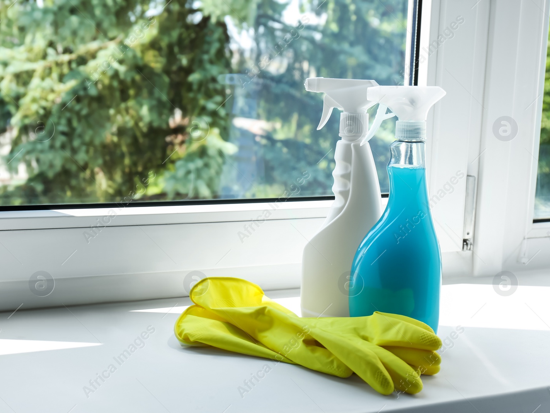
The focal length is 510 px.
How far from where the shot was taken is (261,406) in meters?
0.48

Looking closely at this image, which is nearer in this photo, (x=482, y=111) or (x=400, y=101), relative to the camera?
(x=400, y=101)

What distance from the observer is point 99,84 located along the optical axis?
726mm

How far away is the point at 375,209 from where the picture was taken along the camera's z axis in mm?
623

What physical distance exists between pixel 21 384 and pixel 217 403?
200mm

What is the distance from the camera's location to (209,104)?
2.51 ft

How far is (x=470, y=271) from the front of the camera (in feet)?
2.91

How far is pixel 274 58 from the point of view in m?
0.78

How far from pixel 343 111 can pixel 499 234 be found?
411mm

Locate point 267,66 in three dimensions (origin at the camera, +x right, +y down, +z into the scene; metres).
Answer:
(-0.01, -0.21, 0.78)

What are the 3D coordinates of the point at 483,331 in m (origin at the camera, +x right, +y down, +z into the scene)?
(0.27, 0.16, 0.66)

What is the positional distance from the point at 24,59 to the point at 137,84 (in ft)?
0.49

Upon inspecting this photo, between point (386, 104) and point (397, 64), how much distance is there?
0.99 ft

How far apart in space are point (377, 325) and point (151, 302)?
13.8 inches

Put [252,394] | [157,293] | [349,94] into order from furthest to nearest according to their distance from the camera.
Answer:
[157,293]
[349,94]
[252,394]

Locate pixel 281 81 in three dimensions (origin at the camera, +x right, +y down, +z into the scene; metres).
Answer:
(0.01, -0.19, 0.79)

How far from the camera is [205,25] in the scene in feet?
2.44

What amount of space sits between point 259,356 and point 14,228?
14.7 inches

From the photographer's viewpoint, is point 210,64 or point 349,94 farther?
point 210,64

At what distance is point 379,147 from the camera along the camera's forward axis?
85 cm

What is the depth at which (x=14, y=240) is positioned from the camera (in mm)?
684

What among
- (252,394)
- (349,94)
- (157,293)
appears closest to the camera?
(252,394)

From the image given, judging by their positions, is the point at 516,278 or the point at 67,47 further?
the point at 516,278
